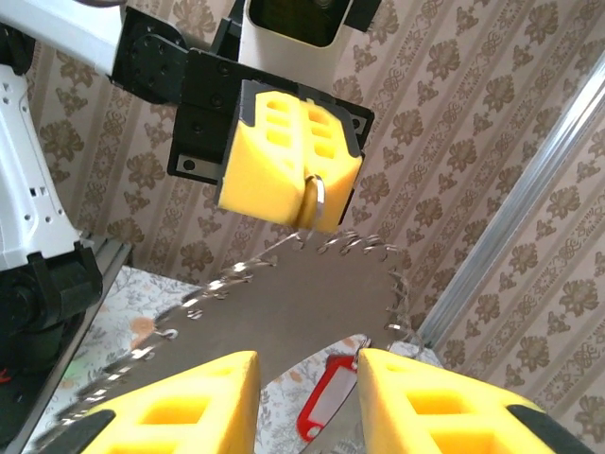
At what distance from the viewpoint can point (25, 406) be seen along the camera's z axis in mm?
374

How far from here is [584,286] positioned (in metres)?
0.652

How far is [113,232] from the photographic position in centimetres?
70.4

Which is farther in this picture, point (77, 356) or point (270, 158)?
point (77, 356)

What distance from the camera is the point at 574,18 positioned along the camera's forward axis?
0.683 meters

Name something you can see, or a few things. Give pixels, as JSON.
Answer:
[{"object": "thin metal ring", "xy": [315, 197]}, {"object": "red tag", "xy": [327, 402]}]

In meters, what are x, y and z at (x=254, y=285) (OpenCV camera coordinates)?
(-0.016, 0.019, 0.119)

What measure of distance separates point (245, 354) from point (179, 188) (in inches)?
25.66

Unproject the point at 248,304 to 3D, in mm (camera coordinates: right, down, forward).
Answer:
(-19, 25, 121)

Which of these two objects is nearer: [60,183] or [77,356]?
[77,356]

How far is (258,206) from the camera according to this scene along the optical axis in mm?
129

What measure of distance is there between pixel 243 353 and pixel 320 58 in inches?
5.91

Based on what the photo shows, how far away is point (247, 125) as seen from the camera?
132mm

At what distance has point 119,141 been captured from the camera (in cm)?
63.9

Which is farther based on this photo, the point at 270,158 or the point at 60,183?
the point at 60,183

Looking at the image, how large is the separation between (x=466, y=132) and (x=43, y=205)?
2.363 ft

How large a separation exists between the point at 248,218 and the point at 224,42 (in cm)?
50.3

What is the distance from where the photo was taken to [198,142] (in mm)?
185
